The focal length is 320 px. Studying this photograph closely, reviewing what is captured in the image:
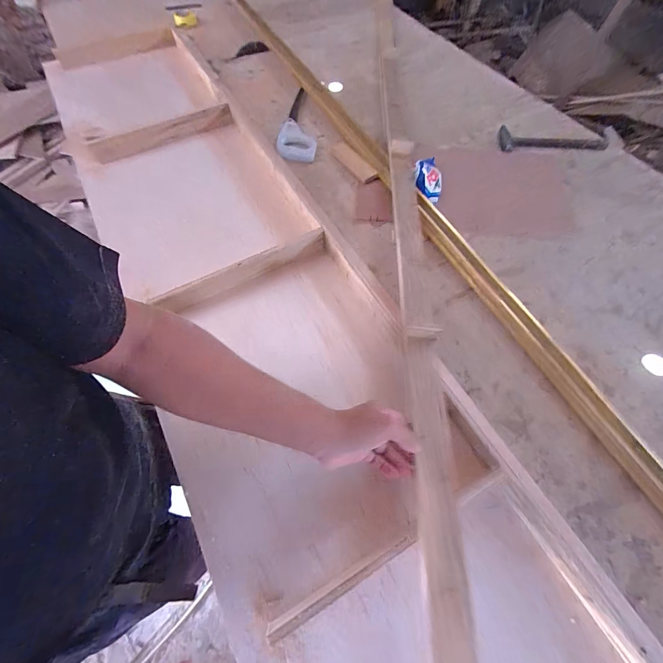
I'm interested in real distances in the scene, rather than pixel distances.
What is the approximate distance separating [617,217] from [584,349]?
1.234 feet

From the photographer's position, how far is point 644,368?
0.575m

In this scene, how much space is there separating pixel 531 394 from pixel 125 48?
1.589m

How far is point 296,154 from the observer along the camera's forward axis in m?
0.847

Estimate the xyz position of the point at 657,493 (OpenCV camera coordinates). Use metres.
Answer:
(0.485, 0.240, 0.479)

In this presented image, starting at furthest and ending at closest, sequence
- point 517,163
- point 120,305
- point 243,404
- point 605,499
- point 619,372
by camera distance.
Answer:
point 517,163 → point 619,372 → point 605,499 → point 243,404 → point 120,305

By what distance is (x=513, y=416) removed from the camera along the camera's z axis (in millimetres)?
538

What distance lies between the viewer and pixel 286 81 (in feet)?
3.296

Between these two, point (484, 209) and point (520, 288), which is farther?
point (484, 209)

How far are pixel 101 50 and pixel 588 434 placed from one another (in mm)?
1755

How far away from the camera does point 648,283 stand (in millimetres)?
656

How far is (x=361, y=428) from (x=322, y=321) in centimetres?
30.6

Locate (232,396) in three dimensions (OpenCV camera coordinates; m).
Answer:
(-0.108, 0.071, 0.352)

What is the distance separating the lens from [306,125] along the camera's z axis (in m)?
0.930

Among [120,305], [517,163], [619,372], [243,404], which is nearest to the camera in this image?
[120,305]

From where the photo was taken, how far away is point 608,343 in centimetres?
60.0

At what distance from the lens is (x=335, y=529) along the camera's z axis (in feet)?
1.533

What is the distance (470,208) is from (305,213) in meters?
0.383

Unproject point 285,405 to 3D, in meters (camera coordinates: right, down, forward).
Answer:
(-0.051, 0.083, 0.364)

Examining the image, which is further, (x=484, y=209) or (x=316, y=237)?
(x=484, y=209)

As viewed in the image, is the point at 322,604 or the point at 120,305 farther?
the point at 322,604

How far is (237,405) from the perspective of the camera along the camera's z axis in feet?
1.162

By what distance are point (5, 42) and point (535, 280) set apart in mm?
2405
